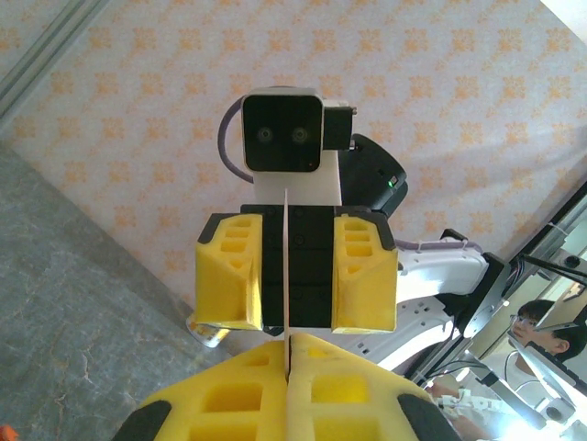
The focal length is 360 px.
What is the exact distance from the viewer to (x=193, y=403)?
61 mm

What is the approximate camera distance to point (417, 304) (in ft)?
1.564

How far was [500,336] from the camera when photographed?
2.492 feet

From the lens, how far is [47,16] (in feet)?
2.305

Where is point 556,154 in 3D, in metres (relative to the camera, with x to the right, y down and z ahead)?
(0.558, -0.139, 0.746)

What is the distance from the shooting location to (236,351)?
76.1 cm

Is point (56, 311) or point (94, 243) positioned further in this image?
point (94, 243)

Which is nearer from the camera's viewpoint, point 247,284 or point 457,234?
point 247,284

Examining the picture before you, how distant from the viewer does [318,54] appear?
0.747 m

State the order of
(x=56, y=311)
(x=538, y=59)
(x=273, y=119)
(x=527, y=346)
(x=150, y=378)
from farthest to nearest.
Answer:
(x=538, y=59)
(x=527, y=346)
(x=150, y=378)
(x=56, y=311)
(x=273, y=119)

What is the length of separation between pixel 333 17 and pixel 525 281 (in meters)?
0.659

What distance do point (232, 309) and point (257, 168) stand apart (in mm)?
92

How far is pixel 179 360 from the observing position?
0.541m

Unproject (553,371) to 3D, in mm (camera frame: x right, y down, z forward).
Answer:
(434, 246, 586)

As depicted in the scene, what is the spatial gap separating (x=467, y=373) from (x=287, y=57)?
749mm

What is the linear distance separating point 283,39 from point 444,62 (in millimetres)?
337

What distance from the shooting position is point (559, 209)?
74.8 cm

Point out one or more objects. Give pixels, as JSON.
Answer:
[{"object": "card", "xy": [286, 276]}]
